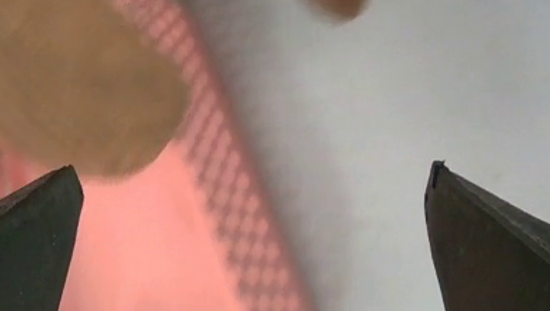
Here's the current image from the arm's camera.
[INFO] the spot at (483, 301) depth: 115 millimeters
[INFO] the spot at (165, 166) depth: 421 millimeters
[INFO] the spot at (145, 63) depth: 261 millimeters
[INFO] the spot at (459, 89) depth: 324 millimeters
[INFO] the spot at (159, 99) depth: 276 millimeters
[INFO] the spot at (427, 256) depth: 318 millimeters
